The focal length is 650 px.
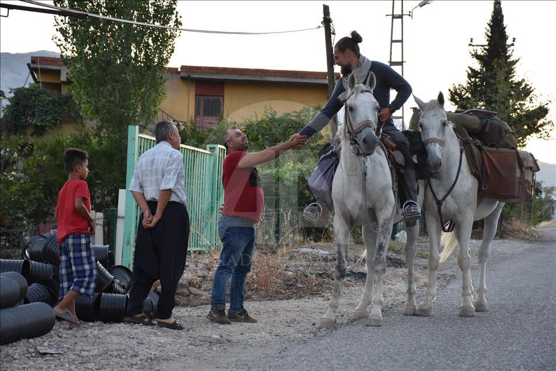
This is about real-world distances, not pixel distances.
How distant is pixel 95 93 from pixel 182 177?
20.4 m

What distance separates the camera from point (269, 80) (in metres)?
35.9

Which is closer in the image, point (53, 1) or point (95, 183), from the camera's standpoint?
point (95, 183)

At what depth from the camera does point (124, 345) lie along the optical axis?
5.51 metres

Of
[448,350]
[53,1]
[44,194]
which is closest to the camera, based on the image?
[448,350]

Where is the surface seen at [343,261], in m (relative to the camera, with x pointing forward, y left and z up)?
(7.14, -0.71, -0.83)

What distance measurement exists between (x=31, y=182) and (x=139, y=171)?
12583mm

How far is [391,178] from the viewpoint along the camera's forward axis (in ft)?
23.7

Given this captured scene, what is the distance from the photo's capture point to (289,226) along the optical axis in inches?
594

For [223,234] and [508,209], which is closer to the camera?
[223,234]

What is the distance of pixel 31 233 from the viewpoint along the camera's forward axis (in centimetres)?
1791

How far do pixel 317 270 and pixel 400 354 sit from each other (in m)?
5.72

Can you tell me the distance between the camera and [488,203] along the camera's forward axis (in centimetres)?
927

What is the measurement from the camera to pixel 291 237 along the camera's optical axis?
14.9 m

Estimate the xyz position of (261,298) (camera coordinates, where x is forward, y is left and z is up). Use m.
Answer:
(9.27, 0.23, -1.60)

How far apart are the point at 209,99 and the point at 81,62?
1115cm

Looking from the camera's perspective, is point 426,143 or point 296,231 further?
point 296,231

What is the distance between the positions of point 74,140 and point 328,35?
8.59 m

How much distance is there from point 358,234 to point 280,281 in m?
7.75

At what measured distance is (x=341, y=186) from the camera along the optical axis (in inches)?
282

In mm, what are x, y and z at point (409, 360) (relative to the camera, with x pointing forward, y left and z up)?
(5207, -1046, -1393)

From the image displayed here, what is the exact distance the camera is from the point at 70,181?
22.0 ft

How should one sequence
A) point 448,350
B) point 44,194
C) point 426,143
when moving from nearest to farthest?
point 448,350, point 426,143, point 44,194
